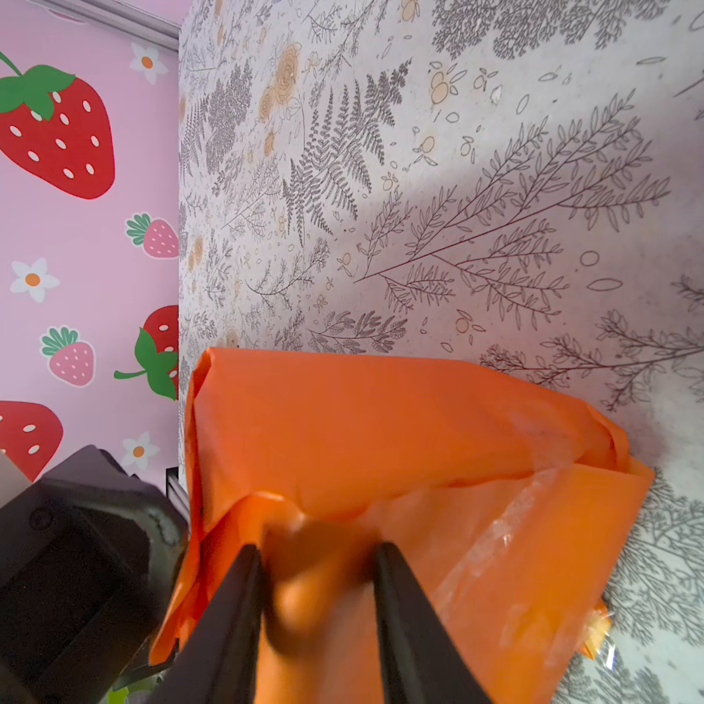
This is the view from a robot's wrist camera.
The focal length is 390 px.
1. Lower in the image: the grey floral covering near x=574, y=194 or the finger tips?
The finger tips.
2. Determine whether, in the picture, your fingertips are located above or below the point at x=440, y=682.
Above.
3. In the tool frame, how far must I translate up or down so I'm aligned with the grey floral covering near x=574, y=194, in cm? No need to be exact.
up 7
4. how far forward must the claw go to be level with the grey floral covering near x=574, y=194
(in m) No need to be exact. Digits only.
0.11
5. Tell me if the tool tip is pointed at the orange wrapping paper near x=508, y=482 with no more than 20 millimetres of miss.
No.
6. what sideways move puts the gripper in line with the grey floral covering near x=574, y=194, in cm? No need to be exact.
right 10
